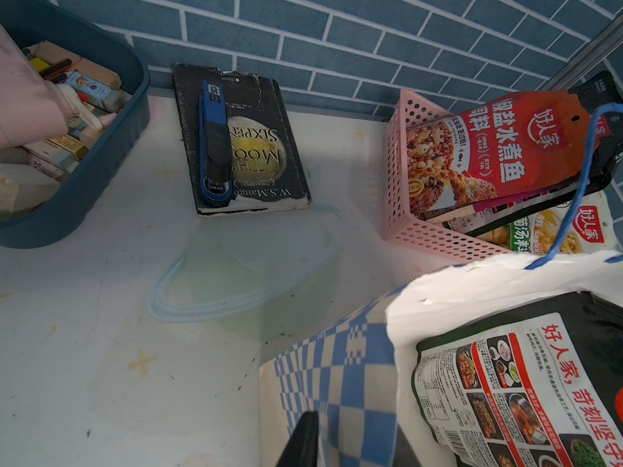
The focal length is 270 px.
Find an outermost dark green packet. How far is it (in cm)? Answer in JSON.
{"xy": [561, 393], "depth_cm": 19.6}
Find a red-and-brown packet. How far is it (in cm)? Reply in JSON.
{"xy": [507, 148], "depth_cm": 39.4}
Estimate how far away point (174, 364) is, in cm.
28.2
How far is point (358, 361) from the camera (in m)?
0.078
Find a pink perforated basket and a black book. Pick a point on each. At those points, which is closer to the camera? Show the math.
Pink perforated basket: at (407, 231), depth ≈ 41.9 cm
Black book: at (267, 172), depth ≈ 37.7 cm
Compare the depths: 37.7 < 41.9
Closer: black book
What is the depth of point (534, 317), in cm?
20.7
